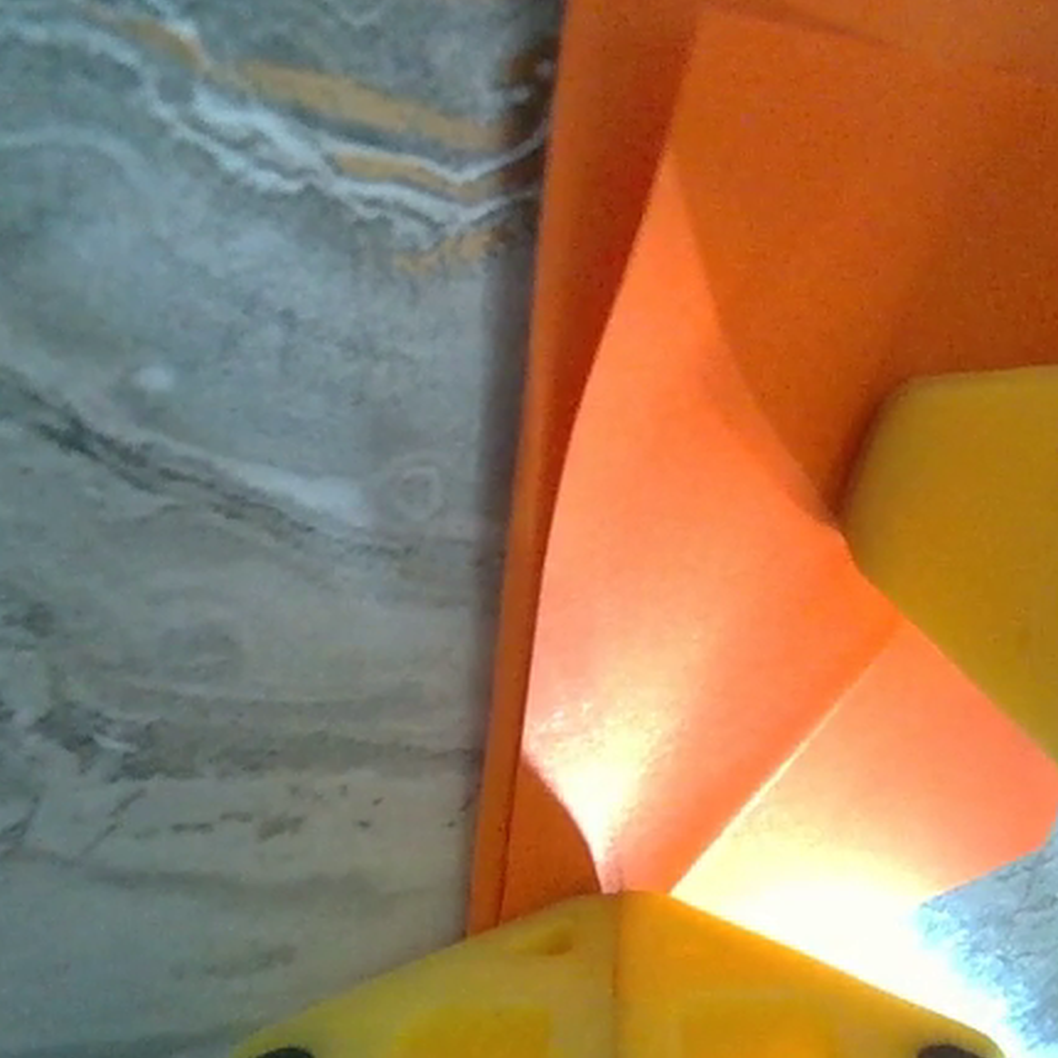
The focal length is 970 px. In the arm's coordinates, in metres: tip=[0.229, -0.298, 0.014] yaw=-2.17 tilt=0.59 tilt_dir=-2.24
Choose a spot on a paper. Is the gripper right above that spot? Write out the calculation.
Paper: at (707, 586)
Spot straight below the gripper: (601, 941)
Error right in the image ≈ 0.009 m
Error up in the image ≈ 0.038 m
Image right, in the arm's axes = (cos(yaw), sin(yaw)) = (cos(-2.17), sin(-2.17)) = (-0.564, -0.826)
Image up, in the arm's axes = (-sin(yaw), cos(yaw)) = (0.826, -0.564)
Move = error right * image right + error up * image up = 0.009 * (-0.564, -0.826) + 0.038 * (0.826, -0.564) = (0.026, -0.029) m
Target = tip + move = (0.229, -0.298) + (0.026, -0.029) = (0.255, -0.327) m
Length of the move = sqrt(0.026^2 + (-0.029)^2) = 0.039 m
Lined up (within 0.02 m)? 0.039 >= 0.02, so no
